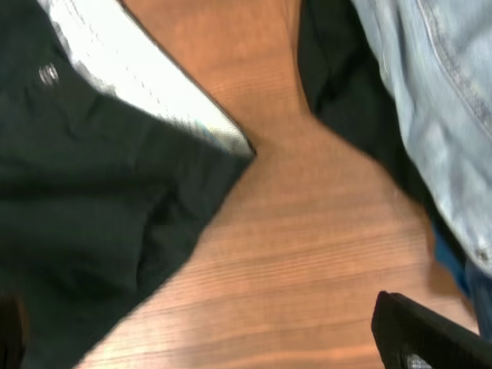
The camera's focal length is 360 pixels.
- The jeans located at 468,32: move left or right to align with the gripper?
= left
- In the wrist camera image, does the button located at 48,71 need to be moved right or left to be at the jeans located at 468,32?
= right
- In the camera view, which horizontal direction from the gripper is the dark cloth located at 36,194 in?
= left
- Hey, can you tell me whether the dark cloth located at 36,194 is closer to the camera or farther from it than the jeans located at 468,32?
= farther
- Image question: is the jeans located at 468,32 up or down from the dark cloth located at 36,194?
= up
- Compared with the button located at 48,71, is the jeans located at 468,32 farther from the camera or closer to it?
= closer
